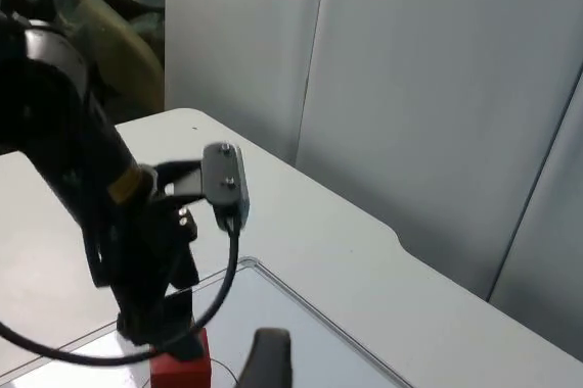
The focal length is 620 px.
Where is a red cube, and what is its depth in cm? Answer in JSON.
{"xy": [181, 374], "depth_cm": 50.6}
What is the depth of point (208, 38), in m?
1.16
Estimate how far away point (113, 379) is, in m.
0.62
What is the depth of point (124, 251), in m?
0.42
